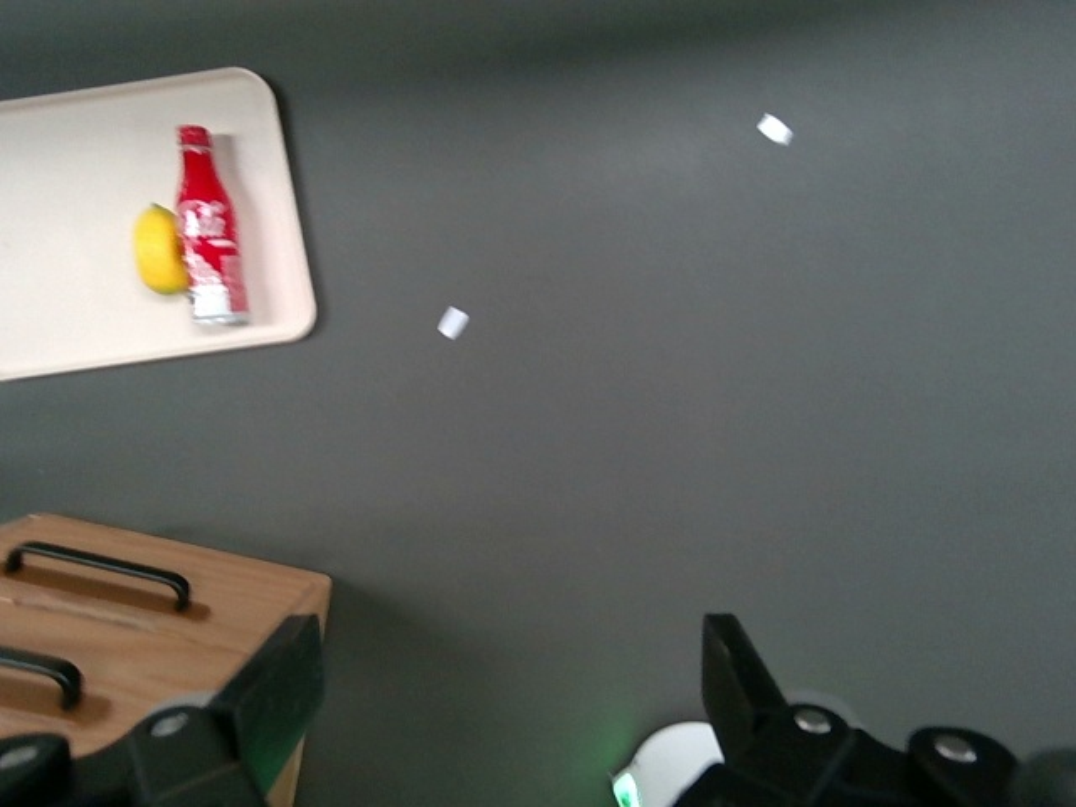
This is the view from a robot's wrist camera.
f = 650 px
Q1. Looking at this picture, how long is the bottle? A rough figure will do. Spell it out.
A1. nineteen centimetres

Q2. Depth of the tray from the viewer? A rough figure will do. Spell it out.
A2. sixty-four centimetres

